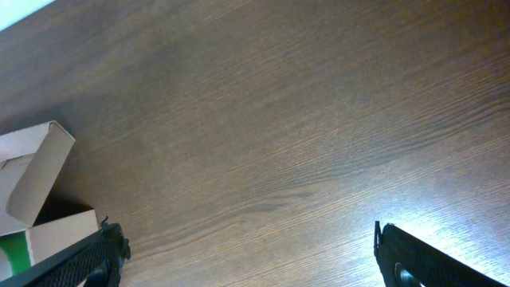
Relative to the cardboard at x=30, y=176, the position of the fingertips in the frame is lower.
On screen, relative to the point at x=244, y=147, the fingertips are lower.
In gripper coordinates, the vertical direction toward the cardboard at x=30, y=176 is down.
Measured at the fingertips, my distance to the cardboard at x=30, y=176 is 33 centimetres.
